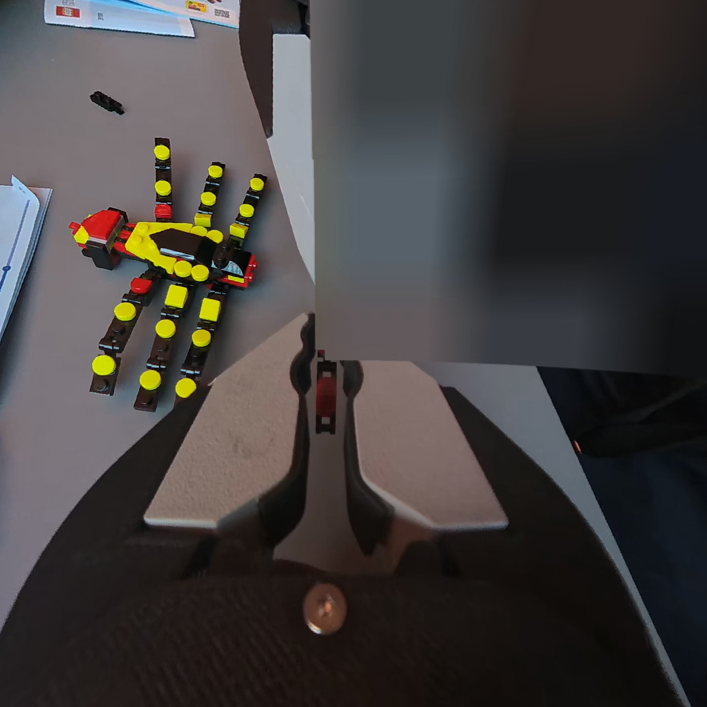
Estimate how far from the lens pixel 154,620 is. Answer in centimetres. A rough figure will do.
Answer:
roughly 5 centimetres
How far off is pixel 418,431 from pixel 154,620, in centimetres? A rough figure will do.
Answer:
roughly 6 centimetres
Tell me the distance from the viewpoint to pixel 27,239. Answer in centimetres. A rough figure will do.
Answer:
roughly 17 centimetres
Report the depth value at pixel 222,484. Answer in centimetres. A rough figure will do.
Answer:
roughly 7 centimetres
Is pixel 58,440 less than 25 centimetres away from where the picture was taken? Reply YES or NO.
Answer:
YES
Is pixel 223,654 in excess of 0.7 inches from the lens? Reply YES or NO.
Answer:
YES
